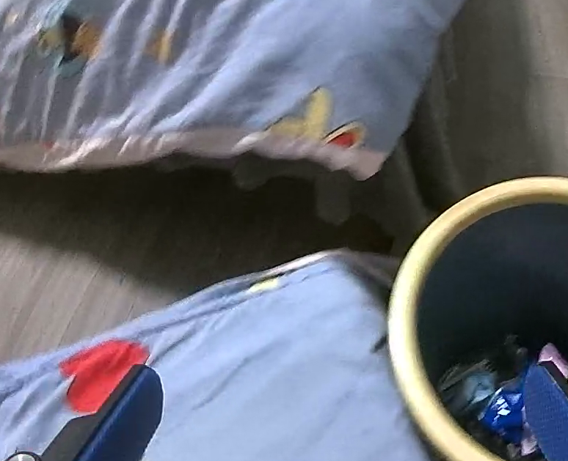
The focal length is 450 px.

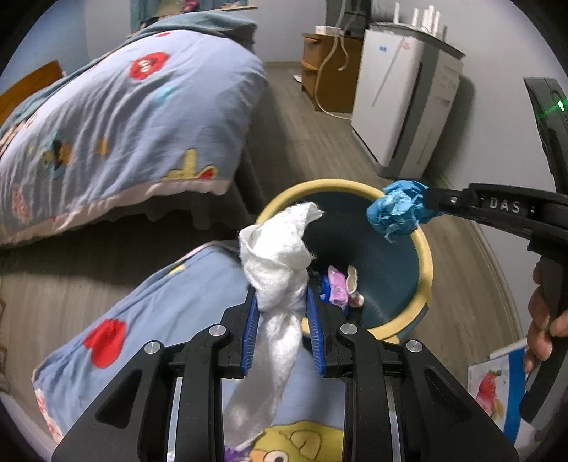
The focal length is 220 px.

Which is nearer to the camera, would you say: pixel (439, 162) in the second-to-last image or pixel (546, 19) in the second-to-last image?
Pixel (439, 162) in the second-to-last image is closer.
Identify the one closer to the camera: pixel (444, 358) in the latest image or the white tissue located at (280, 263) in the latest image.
The white tissue located at (280, 263) in the latest image, it seems.
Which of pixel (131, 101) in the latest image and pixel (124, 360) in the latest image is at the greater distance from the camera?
My answer is pixel (131, 101) in the latest image.
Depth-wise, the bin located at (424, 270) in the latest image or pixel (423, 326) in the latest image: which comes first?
The bin located at (424, 270) in the latest image is closer.
